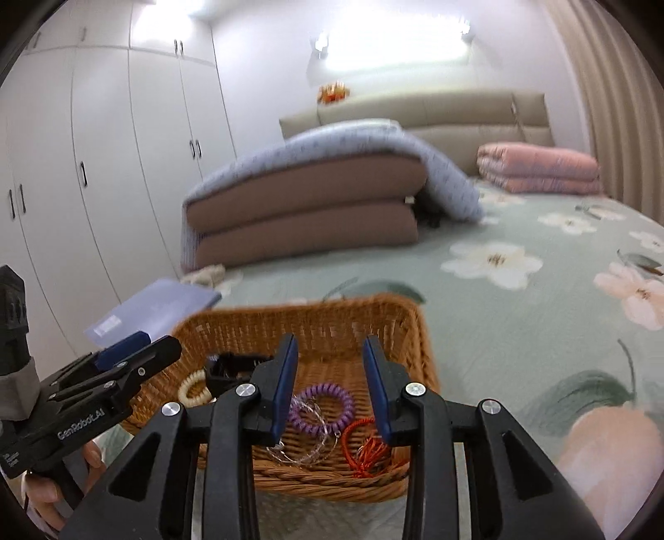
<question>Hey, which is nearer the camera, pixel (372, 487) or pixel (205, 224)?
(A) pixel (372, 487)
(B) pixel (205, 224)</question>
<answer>(A)</answer>
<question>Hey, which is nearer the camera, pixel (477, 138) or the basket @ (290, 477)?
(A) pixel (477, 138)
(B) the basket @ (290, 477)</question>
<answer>(B)</answer>
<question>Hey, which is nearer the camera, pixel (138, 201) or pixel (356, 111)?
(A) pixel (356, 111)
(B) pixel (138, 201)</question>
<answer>(B)</answer>
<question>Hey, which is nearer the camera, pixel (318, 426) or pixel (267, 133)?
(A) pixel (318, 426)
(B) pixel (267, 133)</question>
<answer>(A)</answer>
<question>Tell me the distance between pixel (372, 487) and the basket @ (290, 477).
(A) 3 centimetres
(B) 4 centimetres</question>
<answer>(B)</answer>
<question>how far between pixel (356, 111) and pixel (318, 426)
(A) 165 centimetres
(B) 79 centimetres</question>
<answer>(A)</answer>
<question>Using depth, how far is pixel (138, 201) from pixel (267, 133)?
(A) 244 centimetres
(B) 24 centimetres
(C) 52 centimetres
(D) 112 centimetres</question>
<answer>(D)</answer>
